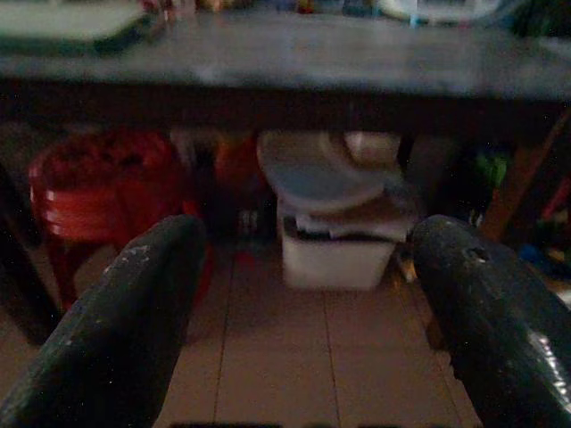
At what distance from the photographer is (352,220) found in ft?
3.000

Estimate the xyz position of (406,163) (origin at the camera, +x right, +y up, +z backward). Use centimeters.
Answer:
(33.0, 14.1, -102.5)

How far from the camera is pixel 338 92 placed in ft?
1.513

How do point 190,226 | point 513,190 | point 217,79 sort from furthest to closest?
point 513,190
point 217,79
point 190,226

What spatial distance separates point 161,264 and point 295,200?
0.823 m

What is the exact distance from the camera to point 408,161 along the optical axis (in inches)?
40.21

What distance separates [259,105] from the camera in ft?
1.546

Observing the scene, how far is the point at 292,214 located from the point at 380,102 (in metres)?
0.497

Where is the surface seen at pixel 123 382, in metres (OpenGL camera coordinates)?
(-0.028, -0.028, -0.060)

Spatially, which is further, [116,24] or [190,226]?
[116,24]

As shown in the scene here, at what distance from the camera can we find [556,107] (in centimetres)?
48.7

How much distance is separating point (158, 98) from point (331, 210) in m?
0.540

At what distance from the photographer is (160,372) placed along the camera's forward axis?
70mm

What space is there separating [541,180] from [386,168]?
0.454 metres

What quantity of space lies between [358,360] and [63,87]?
0.832m

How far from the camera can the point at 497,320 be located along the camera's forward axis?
63mm

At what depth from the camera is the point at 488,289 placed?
66 millimetres

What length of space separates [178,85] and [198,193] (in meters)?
0.633

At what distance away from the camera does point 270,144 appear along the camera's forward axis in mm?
1008

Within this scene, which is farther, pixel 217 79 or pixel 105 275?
pixel 217 79

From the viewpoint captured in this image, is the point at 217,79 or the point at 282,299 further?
the point at 282,299

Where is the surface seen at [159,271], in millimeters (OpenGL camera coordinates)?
(-25, -11, -70)

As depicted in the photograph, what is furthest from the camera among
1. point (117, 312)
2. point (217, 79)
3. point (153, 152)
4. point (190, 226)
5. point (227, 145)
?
point (227, 145)
